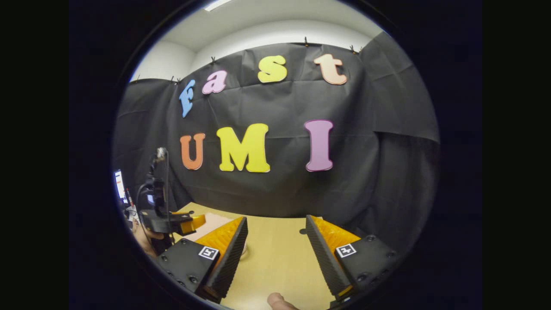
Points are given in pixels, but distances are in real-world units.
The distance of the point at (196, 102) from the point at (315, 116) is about 87 centimetres.
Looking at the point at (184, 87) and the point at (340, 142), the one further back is the point at (184, 87).
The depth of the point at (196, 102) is 86 centimetres.
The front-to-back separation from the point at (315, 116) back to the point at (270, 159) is 11 centimetres.
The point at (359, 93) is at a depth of 62 centimetres.
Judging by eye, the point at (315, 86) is 65 centimetres from the camera.
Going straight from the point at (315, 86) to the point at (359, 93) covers 28 centimetres.
